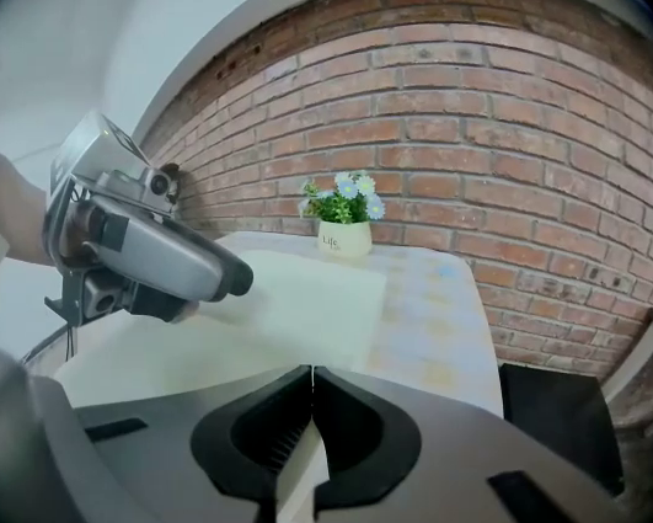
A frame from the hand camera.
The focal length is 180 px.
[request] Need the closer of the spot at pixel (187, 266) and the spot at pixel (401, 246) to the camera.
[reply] the spot at pixel (187, 266)
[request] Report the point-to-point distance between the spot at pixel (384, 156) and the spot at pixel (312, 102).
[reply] approximately 23.1 centimetres
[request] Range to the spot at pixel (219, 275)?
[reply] approximately 8.7 centimetres
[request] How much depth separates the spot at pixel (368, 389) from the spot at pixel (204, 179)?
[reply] approximately 61.8 centimetres
